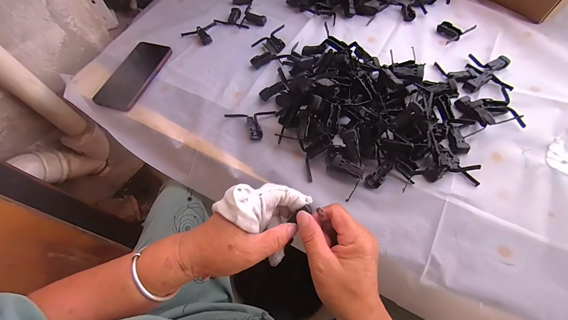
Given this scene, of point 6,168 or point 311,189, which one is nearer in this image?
point 311,189

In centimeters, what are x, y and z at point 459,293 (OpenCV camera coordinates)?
(20.4, 15.5, 29.6)

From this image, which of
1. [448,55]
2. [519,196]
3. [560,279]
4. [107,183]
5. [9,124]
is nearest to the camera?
[560,279]

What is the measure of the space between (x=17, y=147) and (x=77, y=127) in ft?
0.41

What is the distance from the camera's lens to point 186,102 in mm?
446

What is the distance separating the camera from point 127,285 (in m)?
0.24

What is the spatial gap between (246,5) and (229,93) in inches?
10.01

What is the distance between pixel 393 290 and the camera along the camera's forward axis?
1.070 ft

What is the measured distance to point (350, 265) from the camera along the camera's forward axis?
0.23 metres

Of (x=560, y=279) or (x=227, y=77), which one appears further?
(x=227, y=77)

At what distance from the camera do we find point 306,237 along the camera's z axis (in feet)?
0.81

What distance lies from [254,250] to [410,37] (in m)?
0.51

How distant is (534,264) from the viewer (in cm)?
30.2

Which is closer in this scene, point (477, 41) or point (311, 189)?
point (311, 189)

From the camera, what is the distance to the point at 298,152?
0.39m

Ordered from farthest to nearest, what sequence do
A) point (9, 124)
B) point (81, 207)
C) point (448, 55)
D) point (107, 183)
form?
point (107, 183) > point (81, 207) > point (9, 124) > point (448, 55)

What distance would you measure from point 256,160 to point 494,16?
568mm

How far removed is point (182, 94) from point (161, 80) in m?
0.07

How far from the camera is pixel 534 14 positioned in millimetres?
506

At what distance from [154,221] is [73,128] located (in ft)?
1.21

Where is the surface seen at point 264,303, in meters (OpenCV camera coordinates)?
(-0.046, 0.337, 0.598)

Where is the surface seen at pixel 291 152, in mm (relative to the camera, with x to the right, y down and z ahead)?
(12, -11, 394)

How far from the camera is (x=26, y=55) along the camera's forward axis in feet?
1.62
